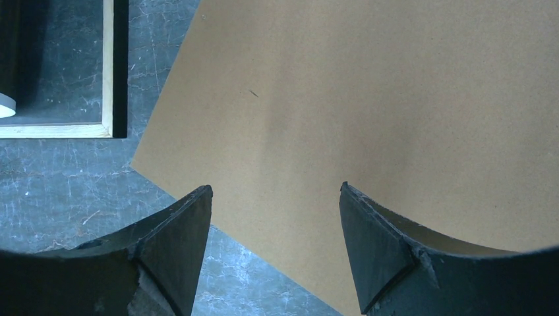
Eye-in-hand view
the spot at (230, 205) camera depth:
28.7 cm
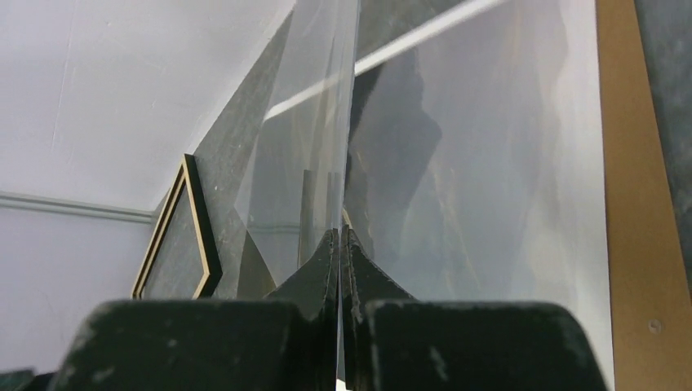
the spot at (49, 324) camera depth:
79.3 cm
